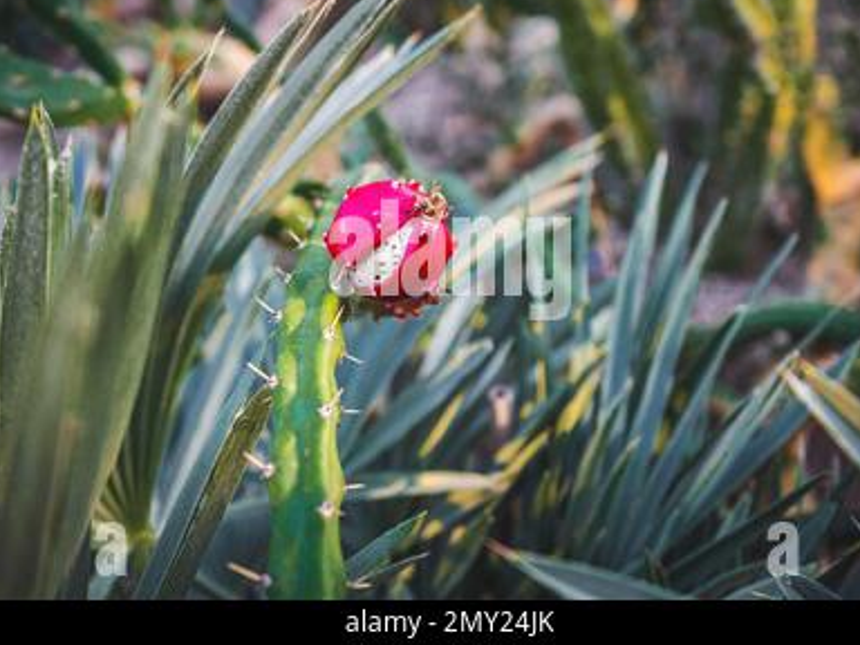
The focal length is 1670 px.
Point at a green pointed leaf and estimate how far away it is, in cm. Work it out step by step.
Pixel: (583, 578)
Edges: (493, 549), (679, 599)
Size in the image = √((679 − 493)² + (599 − 549)²) = 193 px
True size ≈ 8.0 cm
Depth = focal length × true size ÷ size in the image = 1670 × 8.0 ÷ 193 = 69.2 cm
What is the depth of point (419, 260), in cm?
65.5
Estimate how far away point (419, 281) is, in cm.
66.0
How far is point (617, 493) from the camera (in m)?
0.890
